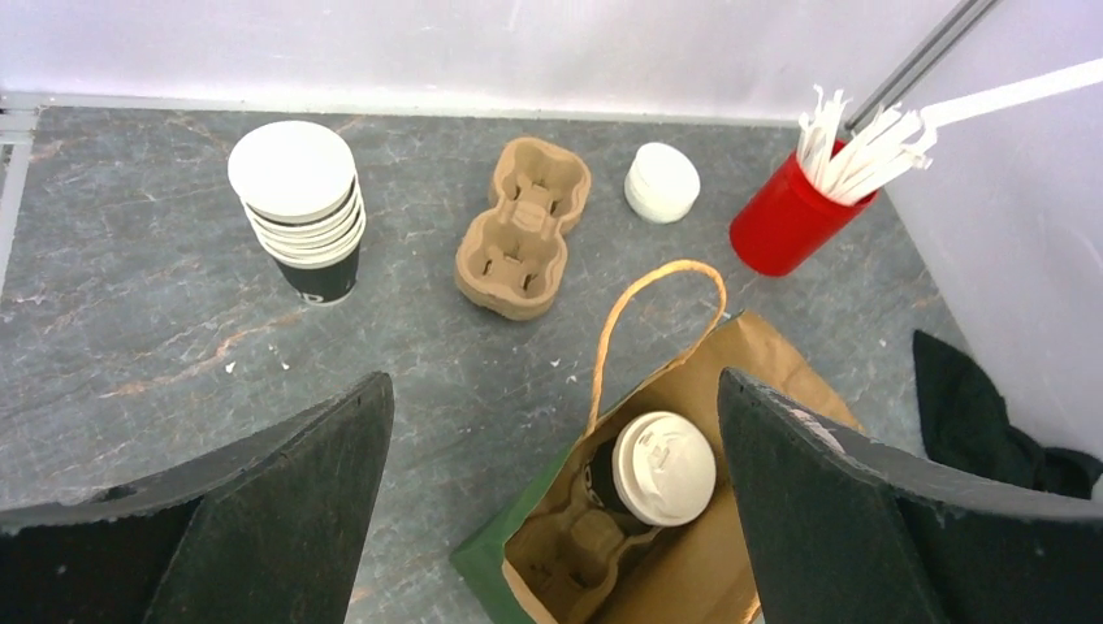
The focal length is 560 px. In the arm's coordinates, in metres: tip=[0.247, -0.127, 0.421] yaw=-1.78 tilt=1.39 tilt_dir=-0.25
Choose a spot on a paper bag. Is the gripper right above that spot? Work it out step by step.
Paper bag: pixel (671, 577)
Going straight down, the gripper lands at: (439, 553)
Offset right in the image ≈ 0.159 m
Offset up in the image ≈ -0.027 m
Image right, in the arm's axes = (cos(yaw), sin(yaw)) = (cos(-1.78), sin(-1.78)) = (-0.208, -0.978)
Image up, in the arm's axes = (-sin(yaw), cos(yaw)) = (0.978, -0.208)
Move = offset right · image right + offset up · image up = 0.159 · (-0.208, -0.978) + (-0.027) · (0.978, -0.208) = (-0.059, -0.150) m
Target = tip + move = (0.247, -0.127) + (-0.059, -0.150) = (0.188, -0.277) m
Length of the move = √((-0.059)² + (-0.150)²) = 0.161 m
Lined up (within 0.02 m)? 0.161 ≥ 0.02, so no
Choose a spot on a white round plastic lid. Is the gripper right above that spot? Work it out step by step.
White round plastic lid: pixel (293, 165)
Going straight down, the gripper lands at: (439, 553)
Offset right in the image ≈ -0.147 m
Offset up in the image ≈ 0.248 m
Image right, in the arm's axes = (cos(yaw), sin(yaw)) = (cos(-1.78), sin(-1.78)) = (-0.208, -0.978)
Image up, in the arm's axes = (-sin(yaw), cos(yaw)) = (0.978, -0.208)
Move = offset right · image right + offset up · image up = -0.147 · (-0.208, -0.978) + 0.248 · (0.978, -0.208) = (0.273, 0.092) m
Target = tip + move = (0.247, -0.127) + (0.273, 0.092) = (0.520, -0.035) m
Length of the move = √(0.273² + 0.092²) = 0.288 m
Lined up (within 0.02 m)? 0.288 ≥ 0.02, so no
